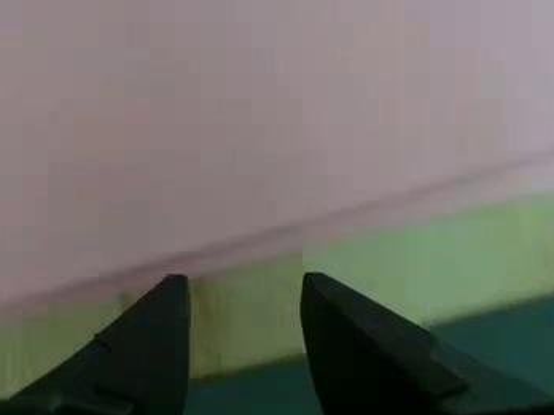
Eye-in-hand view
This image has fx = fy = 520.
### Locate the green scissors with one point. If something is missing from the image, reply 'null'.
null

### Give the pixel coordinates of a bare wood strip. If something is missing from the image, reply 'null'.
(247, 302)

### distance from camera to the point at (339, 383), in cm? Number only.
8.7

